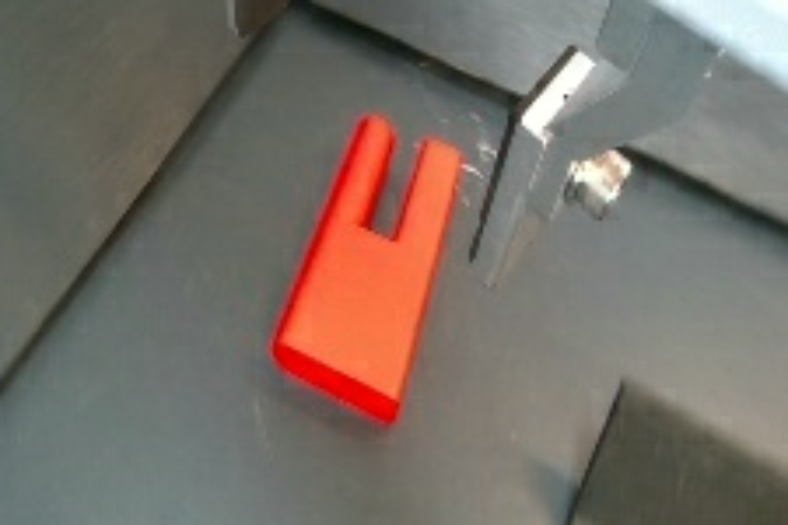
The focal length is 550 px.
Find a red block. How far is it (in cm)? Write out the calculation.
Pixel: (355, 320)
Opposite edges: (314, 244), (428, 287)
Apparent span = √((428 − 314)² + (287 − 244)²) = 122 px
Physical span ≈ 4.9 cm
Distance from the camera = focal length × physical span / apparent span = 550 × 4.9 / 122 = 22.1 cm
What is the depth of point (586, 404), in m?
0.221
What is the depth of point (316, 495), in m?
0.201
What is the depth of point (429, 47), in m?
0.300
